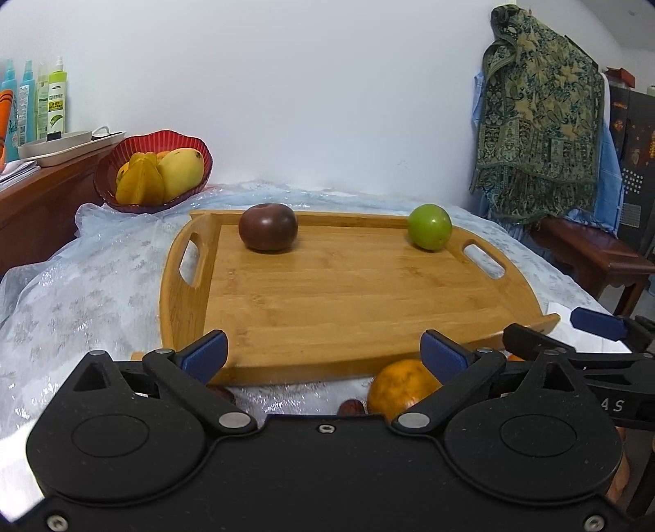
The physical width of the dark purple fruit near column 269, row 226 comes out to 6 cm.
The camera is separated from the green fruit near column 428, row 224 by 36 cm.
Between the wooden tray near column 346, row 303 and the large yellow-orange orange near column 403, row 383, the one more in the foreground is the large yellow-orange orange.
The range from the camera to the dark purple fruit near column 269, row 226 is 31 cm.
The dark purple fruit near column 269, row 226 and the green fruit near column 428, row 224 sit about 19 cm from each other.
